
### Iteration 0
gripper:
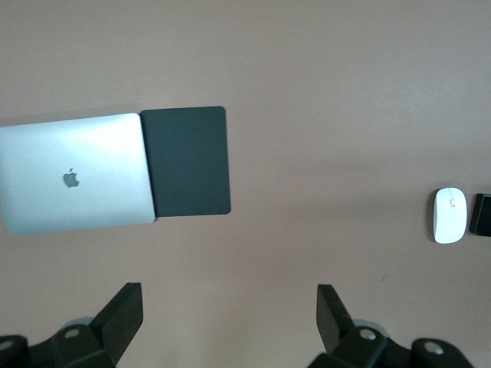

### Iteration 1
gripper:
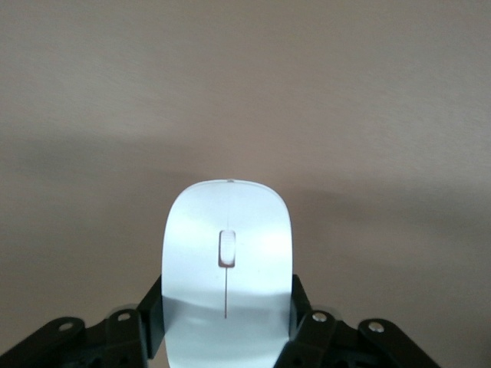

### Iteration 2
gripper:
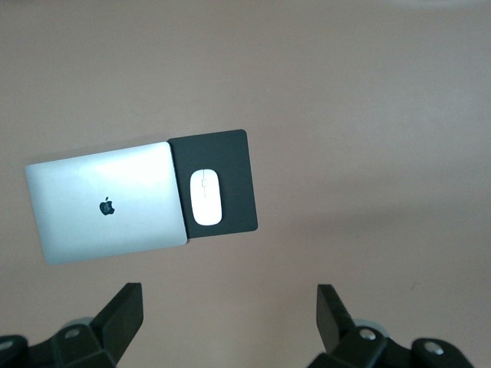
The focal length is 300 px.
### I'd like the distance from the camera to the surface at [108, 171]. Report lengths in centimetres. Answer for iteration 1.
21.8

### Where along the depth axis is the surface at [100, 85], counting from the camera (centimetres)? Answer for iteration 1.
20.9

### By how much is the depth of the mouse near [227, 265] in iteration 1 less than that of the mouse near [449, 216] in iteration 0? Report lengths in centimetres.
44.5

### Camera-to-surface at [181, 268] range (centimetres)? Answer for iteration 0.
60.5

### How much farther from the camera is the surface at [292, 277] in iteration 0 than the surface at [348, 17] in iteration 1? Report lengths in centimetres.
41.7

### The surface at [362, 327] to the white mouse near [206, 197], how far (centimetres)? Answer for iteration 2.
49.4

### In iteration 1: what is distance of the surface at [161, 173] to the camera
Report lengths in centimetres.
21.5

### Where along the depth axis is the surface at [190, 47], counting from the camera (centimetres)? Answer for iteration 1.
20.1

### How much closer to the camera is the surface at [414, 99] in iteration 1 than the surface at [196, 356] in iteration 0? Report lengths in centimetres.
44.2

